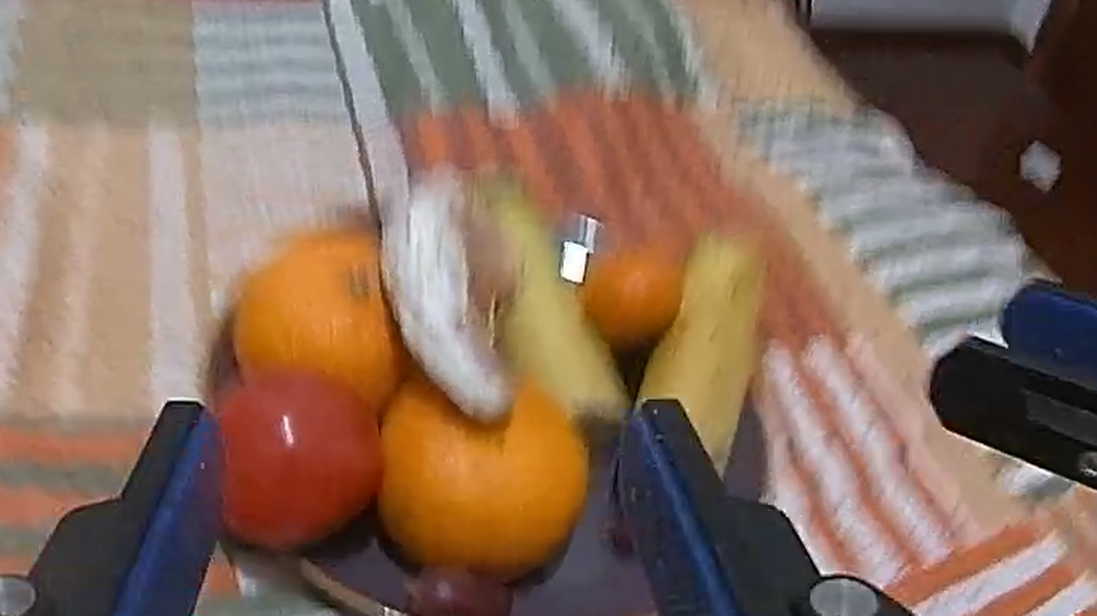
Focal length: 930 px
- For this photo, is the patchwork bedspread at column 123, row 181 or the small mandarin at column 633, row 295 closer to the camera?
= small mandarin
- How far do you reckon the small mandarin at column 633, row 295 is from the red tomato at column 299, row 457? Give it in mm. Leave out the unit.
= 130
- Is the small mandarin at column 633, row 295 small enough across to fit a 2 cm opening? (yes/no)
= no
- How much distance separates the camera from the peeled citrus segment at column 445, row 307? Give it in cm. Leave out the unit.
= 24.8
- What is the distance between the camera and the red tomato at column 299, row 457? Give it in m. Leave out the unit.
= 0.232
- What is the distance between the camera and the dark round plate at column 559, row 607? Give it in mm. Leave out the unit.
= 252
